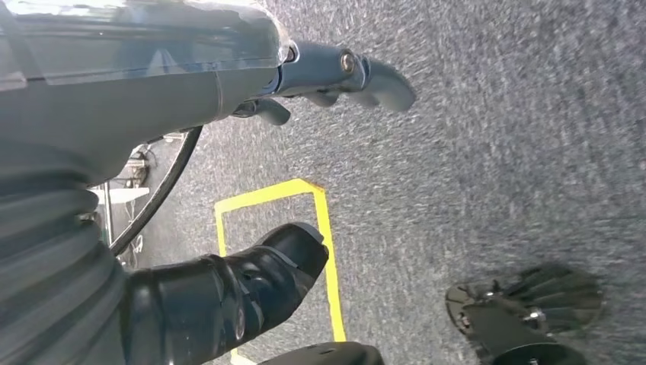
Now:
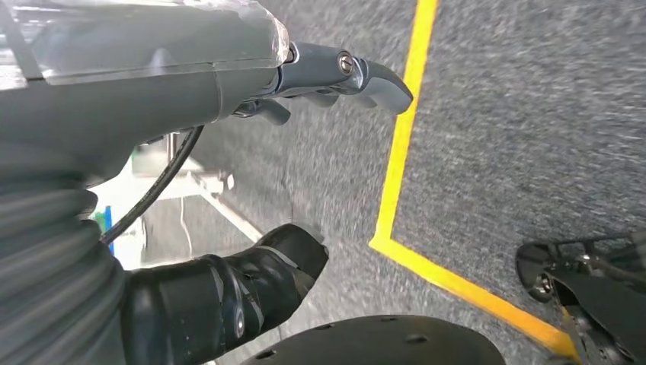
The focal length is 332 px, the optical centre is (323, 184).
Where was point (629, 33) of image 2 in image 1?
[541, 113]
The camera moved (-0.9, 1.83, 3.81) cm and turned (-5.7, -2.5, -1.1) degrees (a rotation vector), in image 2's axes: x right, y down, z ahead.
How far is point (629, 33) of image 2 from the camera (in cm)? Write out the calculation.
Same point in image 1: (541, 113)
Lens distortion: small
Without the rotation = (541, 113) rotated by (5.7, 2.5, 1.1) degrees = (570, 79)
Parallax in x = 570 - 629 = -59 px
Pixels from centre = 570 - 323 = 247 px
Depth = (focal length * move right - pixels from centre * move ahead) / parallax = (332 * (-0.9) - 247 * 3.81) / (-59) = (-298.8 - 941.07) / (-59) = -1239.87 / (-59) = 21.0 cm
